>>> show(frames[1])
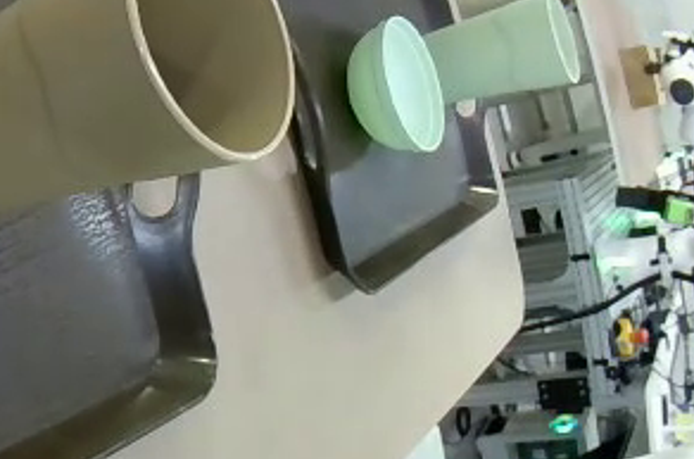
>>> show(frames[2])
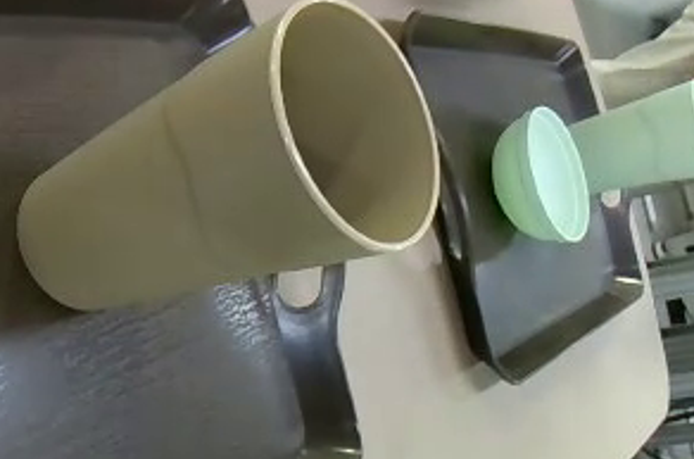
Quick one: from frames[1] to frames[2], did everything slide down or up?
Down
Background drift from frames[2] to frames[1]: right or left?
Left
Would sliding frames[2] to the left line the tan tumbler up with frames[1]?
Yes
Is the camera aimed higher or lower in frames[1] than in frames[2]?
Lower
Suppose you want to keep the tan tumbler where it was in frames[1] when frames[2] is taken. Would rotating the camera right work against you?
No
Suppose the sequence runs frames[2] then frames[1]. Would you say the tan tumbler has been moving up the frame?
Yes
